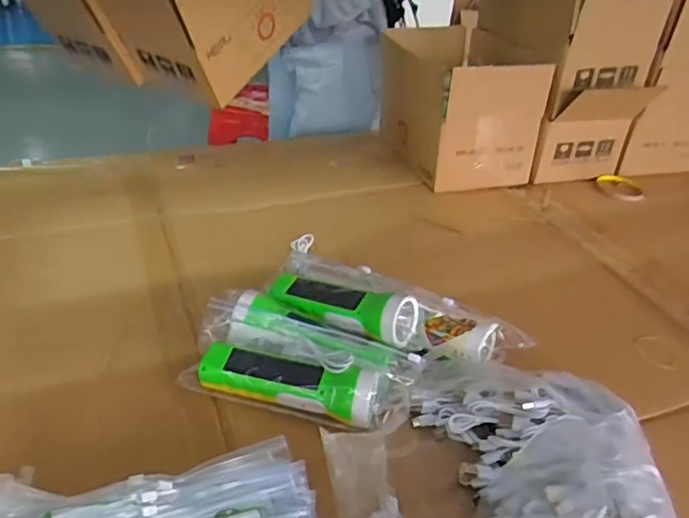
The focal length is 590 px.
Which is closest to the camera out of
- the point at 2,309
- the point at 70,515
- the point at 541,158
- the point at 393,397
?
the point at 70,515

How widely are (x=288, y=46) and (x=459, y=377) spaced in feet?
3.188

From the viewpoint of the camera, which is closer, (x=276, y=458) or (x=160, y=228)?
(x=276, y=458)

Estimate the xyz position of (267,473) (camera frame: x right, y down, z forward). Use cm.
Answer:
(-6.0, 16.8, 46.7)

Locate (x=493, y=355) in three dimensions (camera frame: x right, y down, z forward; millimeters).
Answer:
(156, 101, 623)

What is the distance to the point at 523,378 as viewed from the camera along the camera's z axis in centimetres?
55.1

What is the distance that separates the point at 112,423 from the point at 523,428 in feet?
1.224

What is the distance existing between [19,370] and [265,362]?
0.791 ft

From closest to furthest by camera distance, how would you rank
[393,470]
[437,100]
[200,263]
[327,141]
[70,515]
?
[70,515], [393,470], [200,263], [437,100], [327,141]

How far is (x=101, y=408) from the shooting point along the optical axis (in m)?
0.562

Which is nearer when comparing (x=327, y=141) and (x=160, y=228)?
(x=160, y=228)

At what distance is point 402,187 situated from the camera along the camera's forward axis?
101.6 centimetres

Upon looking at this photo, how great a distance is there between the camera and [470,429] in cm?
55.6

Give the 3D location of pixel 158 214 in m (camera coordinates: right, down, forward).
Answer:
(-0.266, -0.063, 0.850)

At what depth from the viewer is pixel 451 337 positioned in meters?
0.610

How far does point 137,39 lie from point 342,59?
476 millimetres

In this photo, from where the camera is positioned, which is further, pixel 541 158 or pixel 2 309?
pixel 541 158

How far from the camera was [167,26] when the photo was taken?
86.7 centimetres

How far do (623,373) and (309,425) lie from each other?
387 mm

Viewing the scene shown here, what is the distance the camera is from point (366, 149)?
115.2 centimetres

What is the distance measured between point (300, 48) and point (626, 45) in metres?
0.662

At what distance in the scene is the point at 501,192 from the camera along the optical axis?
102.5 centimetres

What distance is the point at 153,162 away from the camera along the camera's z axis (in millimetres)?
1042
